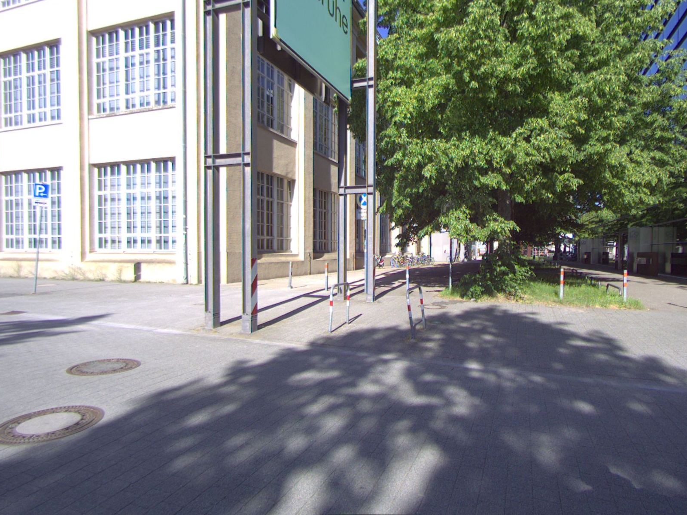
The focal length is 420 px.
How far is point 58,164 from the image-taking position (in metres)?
19.3

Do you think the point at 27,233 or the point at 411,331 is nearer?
the point at 411,331

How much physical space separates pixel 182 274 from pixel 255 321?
8.49 metres

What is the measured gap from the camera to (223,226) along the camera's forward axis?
16246mm

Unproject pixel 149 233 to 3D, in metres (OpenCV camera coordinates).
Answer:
(-7.66, -0.91, 17.34)

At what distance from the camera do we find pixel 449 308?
391 inches

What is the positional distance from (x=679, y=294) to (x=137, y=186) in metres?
19.6

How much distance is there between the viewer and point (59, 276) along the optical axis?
18312mm

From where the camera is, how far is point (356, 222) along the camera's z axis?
103ft

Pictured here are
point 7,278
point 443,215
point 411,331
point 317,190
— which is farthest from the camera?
point 317,190

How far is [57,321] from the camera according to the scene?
8.42m

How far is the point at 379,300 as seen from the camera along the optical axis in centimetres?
1096

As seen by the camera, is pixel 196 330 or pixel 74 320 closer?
pixel 196 330

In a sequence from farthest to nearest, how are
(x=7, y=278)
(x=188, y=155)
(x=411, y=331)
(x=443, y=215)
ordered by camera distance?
1. (x=7, y=278)
2. (x=188, y=155)
3. (x=443, y=215)
4. (x=411, y=331)

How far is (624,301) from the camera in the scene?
10.5 m

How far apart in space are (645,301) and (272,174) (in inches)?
614

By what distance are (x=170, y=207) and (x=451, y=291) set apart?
1171 centimetres

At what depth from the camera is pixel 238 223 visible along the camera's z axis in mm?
7807

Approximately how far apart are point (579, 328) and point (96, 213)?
62.7 feet

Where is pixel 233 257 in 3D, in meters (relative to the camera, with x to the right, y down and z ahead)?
(-4.24, -0.01, 16.77)

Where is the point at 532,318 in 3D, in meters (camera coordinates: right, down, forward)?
(3.99, 1.24, 8.68)

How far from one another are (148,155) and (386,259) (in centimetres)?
2258

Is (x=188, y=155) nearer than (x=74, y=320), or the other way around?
(x=74, y=320)
